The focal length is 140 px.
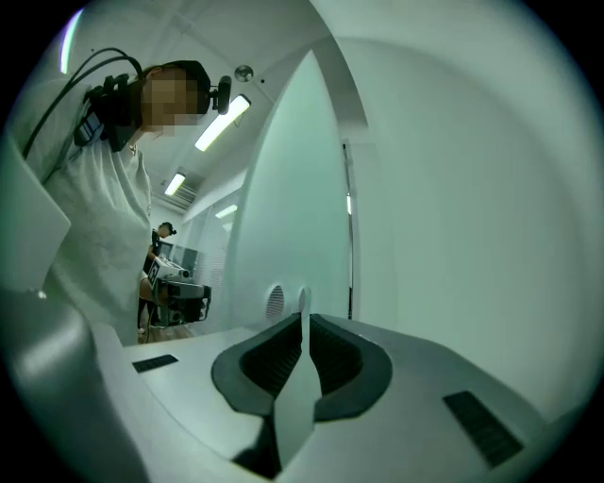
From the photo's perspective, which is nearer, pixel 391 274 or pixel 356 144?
pixel 391 274

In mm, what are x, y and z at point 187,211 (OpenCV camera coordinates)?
(-3661, -948, 3752)

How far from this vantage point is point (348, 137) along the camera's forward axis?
3.687ft

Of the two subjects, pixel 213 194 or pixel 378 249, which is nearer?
pixel 378 249

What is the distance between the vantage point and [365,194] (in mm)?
902

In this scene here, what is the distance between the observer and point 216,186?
266.4 cm

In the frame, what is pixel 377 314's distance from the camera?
682 millimetres

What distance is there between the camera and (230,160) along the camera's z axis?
2681 mm

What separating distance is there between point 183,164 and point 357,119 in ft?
14.00

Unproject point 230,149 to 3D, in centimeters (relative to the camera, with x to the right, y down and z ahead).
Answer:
(-162.5, -208.1, 268.9)

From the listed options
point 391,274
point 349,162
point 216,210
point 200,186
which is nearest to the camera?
point 391,274

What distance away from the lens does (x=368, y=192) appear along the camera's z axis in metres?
0.89

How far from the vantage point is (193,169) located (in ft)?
10.27

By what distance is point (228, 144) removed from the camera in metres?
2.56

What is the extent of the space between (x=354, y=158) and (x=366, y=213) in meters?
0.52

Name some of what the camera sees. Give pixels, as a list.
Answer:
- glass door (282, 188)

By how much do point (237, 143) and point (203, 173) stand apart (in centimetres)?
157.9

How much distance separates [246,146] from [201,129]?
0.99 meters
